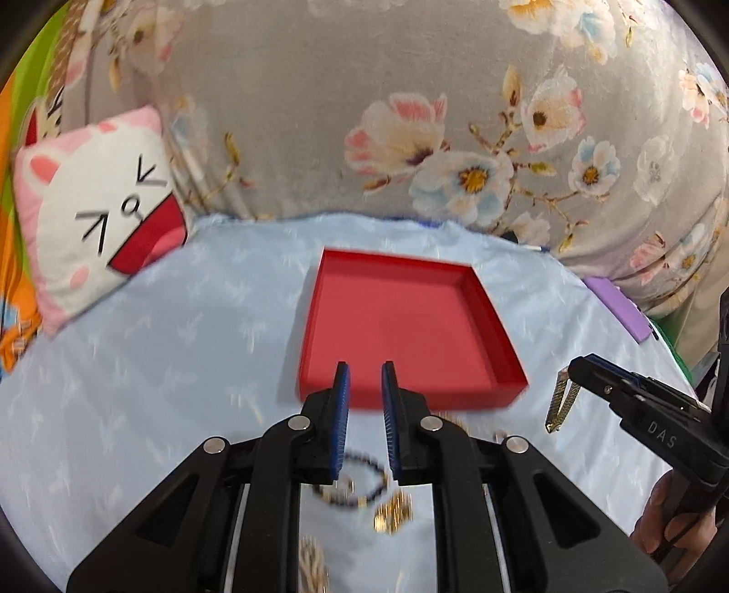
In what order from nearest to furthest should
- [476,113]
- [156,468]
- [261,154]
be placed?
[156,468] → [476,113] → [261,154]

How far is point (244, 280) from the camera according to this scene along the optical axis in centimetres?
39.7

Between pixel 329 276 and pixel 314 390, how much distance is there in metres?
0.233

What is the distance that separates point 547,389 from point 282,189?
22.70 inches

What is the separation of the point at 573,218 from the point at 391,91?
52.8 centimetres

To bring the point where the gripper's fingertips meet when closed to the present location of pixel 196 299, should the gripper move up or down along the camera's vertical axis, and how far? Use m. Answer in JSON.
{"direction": "up", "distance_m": 0.030}

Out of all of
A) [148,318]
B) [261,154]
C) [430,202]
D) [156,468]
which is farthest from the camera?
[430,202]

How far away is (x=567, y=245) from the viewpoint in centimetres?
59.2

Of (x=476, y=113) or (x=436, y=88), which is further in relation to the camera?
(x=476, y=113)

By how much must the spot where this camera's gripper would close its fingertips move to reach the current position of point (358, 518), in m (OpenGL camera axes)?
(-0.005, -0.151, -0.050)

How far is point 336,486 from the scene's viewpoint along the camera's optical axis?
0.203m

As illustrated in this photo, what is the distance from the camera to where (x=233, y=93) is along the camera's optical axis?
1.175ft

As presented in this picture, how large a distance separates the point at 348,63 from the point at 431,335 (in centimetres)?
44.7

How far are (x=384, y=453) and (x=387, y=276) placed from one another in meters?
0.283

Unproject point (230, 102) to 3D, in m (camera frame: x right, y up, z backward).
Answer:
(-0.239, 0.345, -0.370)

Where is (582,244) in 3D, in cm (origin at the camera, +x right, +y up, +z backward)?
(57.1, 13.5, -56.7)

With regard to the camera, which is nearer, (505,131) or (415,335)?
(415,335)

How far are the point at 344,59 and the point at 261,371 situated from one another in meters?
0.476

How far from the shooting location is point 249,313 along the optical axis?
1.162ft

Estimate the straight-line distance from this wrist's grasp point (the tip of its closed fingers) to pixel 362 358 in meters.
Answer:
0.199

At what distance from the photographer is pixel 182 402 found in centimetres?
23.4

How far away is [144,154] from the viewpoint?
339 millimetres

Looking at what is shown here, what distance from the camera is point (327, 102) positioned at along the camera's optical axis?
0.394 m

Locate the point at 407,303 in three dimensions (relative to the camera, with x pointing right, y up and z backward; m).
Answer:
(0.063, -0.010, -0.419)

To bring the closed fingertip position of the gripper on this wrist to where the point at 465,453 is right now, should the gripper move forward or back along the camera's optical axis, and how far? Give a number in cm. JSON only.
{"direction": "back", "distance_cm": 7.0}

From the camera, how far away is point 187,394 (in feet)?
0.797

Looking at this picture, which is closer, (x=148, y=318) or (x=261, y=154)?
(x=148, y=318)
